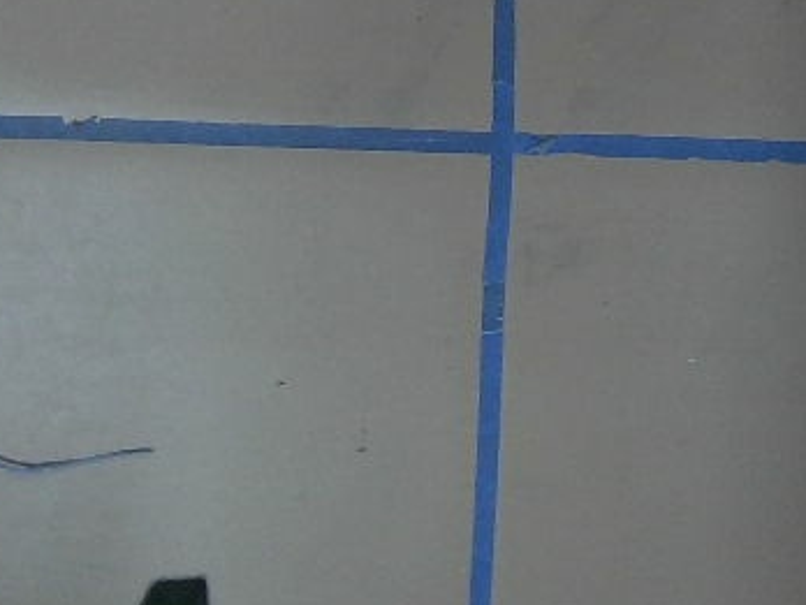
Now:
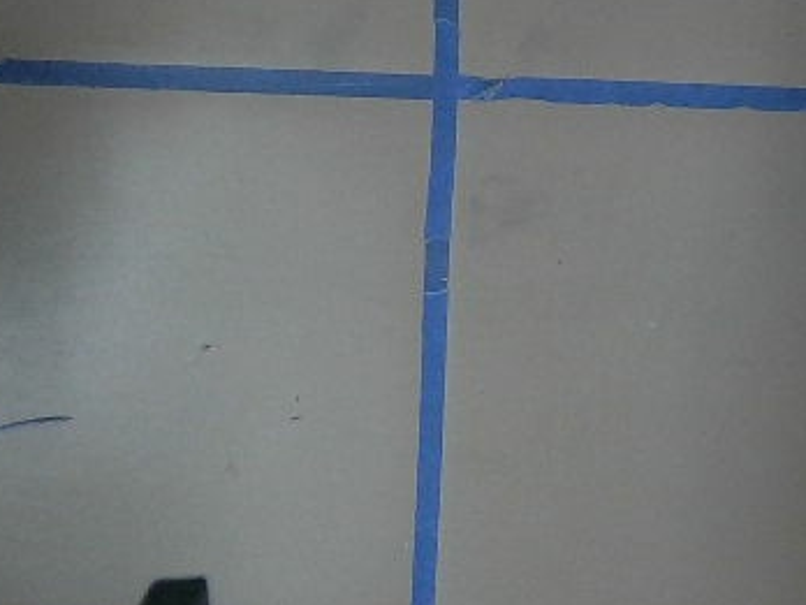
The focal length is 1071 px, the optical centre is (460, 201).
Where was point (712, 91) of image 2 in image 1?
[744, 146]
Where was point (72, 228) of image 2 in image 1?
[160, 273]
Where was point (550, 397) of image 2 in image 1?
[598, 429]
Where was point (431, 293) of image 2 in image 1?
[488, 332]
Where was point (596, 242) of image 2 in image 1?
[640, 284]
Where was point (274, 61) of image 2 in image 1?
[346, 120]
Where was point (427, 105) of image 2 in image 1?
[485, 159]
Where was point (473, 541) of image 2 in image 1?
[527, 566]
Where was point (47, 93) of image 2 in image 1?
[139, 150]
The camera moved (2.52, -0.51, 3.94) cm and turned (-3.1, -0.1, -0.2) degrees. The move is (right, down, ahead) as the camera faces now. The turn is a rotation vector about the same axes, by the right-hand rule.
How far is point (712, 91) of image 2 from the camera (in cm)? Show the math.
Same point in image 1: (744, 146)
Lens distortion: small
Corrected for the turn = (744, 146) rotated by (3.1, 0.1, 0.2) degrees = (748, 89)
Shift in x = 748 − 712 = 36 px
Pixels from centre = 748 − 460 = 288 px
Depth = (focal length × move right − pixels from centre × move ahead) / shift = (1071 × 2.52 − 288 × 3.94) / 36 = (2698.92 − 1134.72) / 36 = 1564.2 / 36 = 43.5 cm
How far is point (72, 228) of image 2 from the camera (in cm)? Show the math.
Same point in image 1: (160, 273)
Lens distortion: small
Corrected for the turn = (160, 273) rotated by (3.1, 0.1, 0.2) degrees = (163, 214)
Shift in x = 163 − 72 = 91 px
Pixels from centre = 163 − 460 = -297 px
Depth = (focal length × move right − pixels from centre × move ahead) / shift = (1071 × 2.52 − (-297) × 3.94) / 91 = (2698.92 − (-1170.18)) / 91 = 3869.1 / 91 = 42.5 cm
